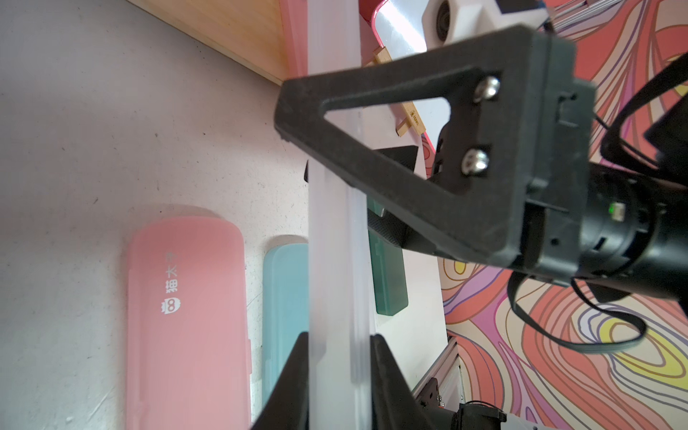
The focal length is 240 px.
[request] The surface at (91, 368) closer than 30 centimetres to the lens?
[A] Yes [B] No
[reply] A
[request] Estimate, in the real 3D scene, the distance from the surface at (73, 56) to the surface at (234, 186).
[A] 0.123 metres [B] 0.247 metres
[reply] A
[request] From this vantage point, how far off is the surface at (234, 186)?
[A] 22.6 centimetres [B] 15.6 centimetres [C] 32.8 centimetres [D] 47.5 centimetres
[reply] A
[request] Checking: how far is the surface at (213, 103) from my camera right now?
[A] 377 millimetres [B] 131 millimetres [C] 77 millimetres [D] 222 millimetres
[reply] D
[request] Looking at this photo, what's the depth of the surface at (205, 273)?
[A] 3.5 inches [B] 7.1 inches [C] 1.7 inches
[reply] B
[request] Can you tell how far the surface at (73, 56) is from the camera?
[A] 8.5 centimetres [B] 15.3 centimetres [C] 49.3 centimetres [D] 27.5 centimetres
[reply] B
